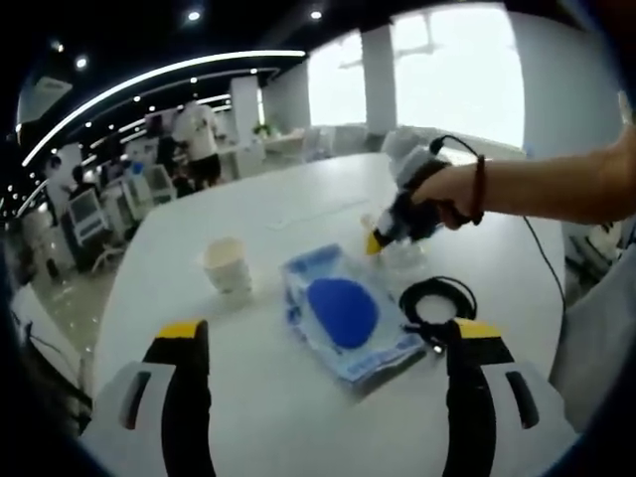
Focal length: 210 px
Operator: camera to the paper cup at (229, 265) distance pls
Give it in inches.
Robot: 9.4
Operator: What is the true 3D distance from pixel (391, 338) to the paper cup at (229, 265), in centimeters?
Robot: 21.3
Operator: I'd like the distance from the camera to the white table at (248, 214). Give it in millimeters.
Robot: 560
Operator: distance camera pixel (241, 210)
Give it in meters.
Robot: 0.591
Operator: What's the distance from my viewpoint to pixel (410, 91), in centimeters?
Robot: 212.8
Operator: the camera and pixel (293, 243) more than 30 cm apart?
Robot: yes
